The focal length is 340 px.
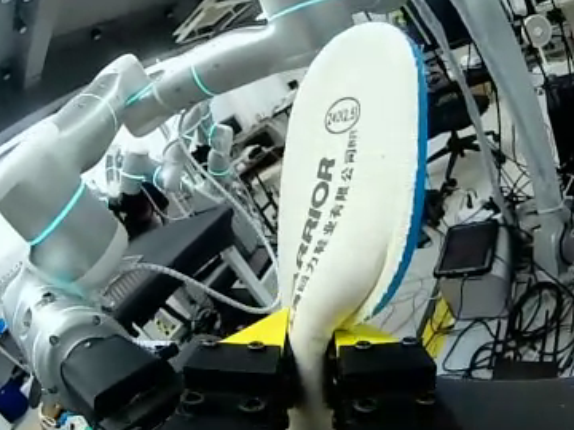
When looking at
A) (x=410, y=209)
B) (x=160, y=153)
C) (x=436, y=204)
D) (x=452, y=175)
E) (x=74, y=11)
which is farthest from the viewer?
(x=74, y=11)

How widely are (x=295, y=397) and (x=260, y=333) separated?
2.3 centimetres

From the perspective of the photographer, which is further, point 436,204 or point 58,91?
point 58,91

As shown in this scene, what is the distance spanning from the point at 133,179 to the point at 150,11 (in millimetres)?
4040

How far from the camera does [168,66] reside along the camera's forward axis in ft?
1.499

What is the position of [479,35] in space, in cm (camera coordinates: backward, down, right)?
(-60.0, -40.7, 43.6)

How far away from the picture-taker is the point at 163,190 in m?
1.375

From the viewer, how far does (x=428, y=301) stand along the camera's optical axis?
139.9cm

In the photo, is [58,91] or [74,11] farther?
[58,91]

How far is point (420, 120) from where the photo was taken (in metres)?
0.080

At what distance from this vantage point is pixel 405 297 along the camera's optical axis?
152.4 centimetres

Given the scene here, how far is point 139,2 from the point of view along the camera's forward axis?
3517 millimetres

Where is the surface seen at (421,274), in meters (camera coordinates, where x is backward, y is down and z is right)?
(-1.589, 0.311, 0.672)

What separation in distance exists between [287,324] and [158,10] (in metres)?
5.284

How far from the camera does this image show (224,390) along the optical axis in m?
0.075

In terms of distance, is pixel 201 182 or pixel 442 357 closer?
pixel 442 357

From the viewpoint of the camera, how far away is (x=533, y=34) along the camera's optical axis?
7.523ft

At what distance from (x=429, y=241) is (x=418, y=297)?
1.446 ft

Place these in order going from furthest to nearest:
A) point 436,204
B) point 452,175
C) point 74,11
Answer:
point 74,11 → point 452,175 → point 436,204

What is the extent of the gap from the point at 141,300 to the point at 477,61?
1.709 m

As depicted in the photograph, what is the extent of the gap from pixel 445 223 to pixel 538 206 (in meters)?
1.017

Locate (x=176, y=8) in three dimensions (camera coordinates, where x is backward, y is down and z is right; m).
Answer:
(-4.268, -3.107, -1.769)

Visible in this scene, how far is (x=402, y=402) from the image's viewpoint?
0.067 m
